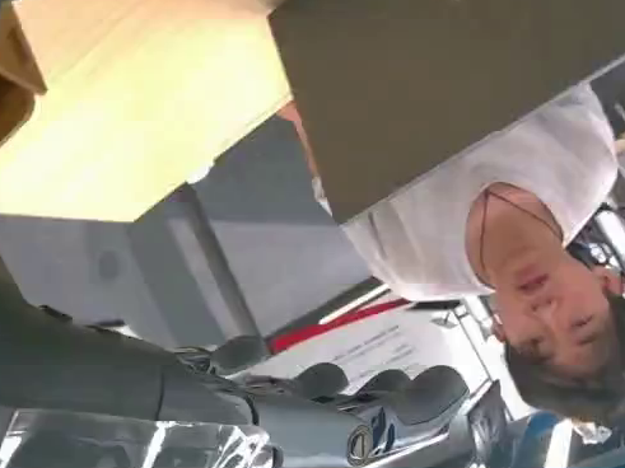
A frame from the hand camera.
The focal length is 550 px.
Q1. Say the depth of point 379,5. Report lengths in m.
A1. 0.456 meters.

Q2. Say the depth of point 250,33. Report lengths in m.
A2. 0.557 meters.

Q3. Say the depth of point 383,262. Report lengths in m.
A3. 0.897 meters.

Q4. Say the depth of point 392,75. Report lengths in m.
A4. 0.425 meters.

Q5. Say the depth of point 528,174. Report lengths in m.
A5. 0.854 meters.

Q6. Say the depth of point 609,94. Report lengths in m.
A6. 2.546 meters.

